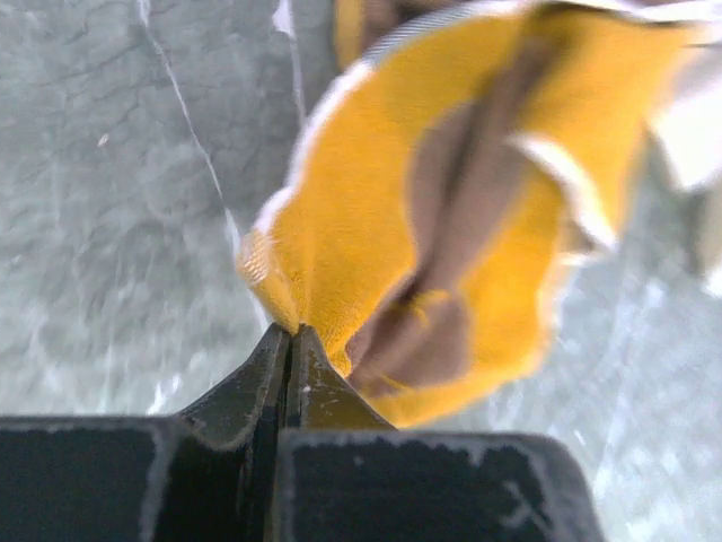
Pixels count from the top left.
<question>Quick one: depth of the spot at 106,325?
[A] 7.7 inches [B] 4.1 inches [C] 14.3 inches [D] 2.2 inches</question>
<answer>A</answer>
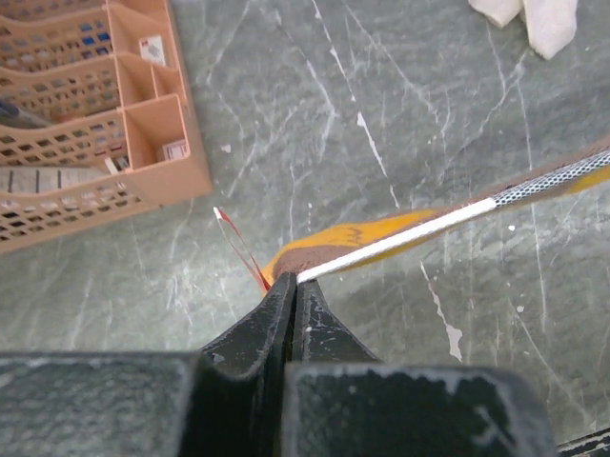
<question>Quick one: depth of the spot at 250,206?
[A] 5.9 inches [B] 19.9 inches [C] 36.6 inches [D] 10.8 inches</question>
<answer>B</answer>
